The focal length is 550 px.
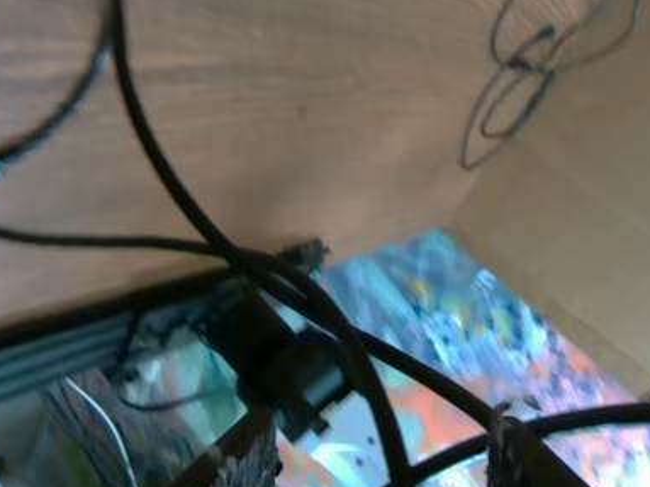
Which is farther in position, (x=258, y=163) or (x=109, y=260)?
(x=258, y=163)

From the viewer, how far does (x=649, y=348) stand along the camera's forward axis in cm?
80.9

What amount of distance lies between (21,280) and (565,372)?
33.06 inches

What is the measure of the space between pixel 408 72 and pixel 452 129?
0.194 meters

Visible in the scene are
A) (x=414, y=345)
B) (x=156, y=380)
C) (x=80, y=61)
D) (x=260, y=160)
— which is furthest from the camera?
(x=156, y=380)

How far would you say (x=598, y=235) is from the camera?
32.60 inches

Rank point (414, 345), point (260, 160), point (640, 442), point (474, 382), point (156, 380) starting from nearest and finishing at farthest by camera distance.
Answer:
1. point (260, 160)
2. point (640, 442)
3. point (474, 382)
4. point (414, 345)
5. point (156, 380)

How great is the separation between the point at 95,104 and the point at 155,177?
79mm

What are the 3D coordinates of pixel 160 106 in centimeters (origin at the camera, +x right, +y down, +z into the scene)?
(-9.9, -8.4, 35.1)

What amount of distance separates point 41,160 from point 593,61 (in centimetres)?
76.1

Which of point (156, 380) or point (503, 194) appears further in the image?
point (156, 380)

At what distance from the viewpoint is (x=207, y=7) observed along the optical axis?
324mm

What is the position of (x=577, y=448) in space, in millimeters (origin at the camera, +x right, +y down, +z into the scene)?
(445, 363, 924)

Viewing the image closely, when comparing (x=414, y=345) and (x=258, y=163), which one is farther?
(x=414, y=345)

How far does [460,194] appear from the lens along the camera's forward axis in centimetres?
92.4

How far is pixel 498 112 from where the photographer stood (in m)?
0.777

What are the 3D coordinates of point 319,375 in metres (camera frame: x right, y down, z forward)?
(-0.003, 0.106, 0.445)

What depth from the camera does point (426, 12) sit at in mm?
480

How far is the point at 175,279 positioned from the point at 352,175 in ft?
0.701

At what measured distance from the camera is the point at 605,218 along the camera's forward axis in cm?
81.7

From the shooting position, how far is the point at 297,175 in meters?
0.517

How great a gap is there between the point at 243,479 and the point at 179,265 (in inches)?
16.54

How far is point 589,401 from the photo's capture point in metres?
0.898
